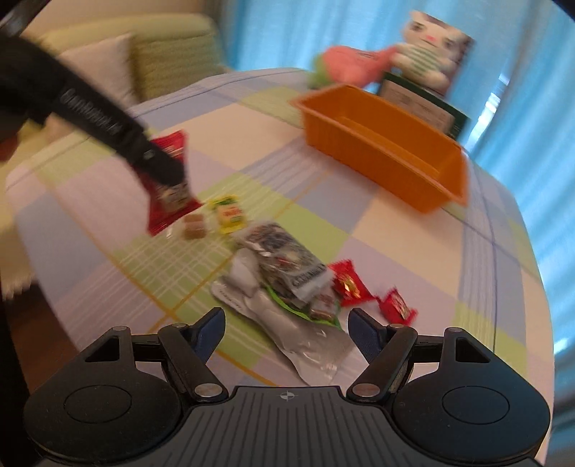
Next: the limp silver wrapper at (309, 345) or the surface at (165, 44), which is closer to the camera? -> Should be the limp silver wrapper at (309, 345).
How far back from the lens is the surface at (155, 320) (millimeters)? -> 169 millimeters.
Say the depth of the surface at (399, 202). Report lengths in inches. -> Approximately 13.5 inches.
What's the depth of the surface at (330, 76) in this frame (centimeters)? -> The depth is 51.2 centimeters.
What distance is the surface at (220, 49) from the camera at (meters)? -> Maybe 1.159 meters.
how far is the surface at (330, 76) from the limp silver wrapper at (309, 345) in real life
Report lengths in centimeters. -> My estimate is 56.8 centimeters.
